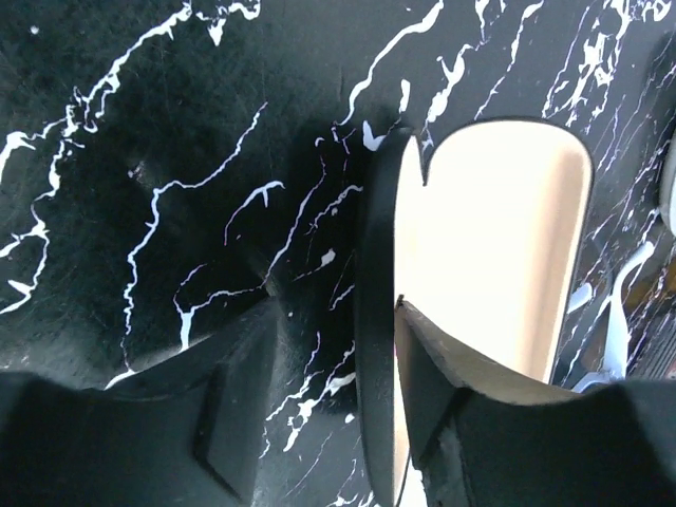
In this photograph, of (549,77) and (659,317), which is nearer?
(549,77)

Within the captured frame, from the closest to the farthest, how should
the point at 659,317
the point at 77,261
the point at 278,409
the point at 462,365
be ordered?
1. the point at 462,365
2. the point at 77,261
3. the point at 278,409
4. the point at 659,317

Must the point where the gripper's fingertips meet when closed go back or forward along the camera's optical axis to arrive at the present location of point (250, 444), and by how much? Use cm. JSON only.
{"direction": "back", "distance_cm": 4.0}

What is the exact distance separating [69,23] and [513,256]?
0.216m

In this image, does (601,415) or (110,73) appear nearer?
(601,415)

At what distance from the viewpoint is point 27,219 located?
0.100m

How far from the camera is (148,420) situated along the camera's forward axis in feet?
0.165

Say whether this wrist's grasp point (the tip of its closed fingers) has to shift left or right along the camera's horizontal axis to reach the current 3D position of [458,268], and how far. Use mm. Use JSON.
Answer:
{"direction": "right", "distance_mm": 61}

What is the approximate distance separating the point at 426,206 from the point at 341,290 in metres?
0.051

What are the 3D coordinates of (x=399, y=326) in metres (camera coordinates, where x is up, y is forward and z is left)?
(-0.023, 0.135, -0.020)

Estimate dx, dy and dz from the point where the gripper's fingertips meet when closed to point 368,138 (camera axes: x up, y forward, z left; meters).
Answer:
(0.063, 0.004, -0.013)

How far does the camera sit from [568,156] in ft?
0.752

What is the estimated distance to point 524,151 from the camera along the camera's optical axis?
207mm

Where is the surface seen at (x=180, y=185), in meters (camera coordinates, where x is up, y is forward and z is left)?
(0.021, 0.119, 0.046)

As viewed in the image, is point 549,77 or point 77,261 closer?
point 77,261

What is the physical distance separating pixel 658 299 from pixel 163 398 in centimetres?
56.8

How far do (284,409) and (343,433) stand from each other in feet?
0.149

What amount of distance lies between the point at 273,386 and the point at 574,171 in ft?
0.656

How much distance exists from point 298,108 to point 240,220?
1.61 inches

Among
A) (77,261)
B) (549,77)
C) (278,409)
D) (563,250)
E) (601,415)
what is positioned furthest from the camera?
(563,250)

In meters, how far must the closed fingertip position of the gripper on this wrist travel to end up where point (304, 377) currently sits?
0.043

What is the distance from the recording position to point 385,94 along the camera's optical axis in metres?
0.151

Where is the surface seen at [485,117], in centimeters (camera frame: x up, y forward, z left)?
(6.4, 18.7, -6.7)

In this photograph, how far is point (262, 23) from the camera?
0.386 feet

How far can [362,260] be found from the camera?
5.43 inches

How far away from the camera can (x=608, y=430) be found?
0.124 ft

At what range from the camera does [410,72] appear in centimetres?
15.4
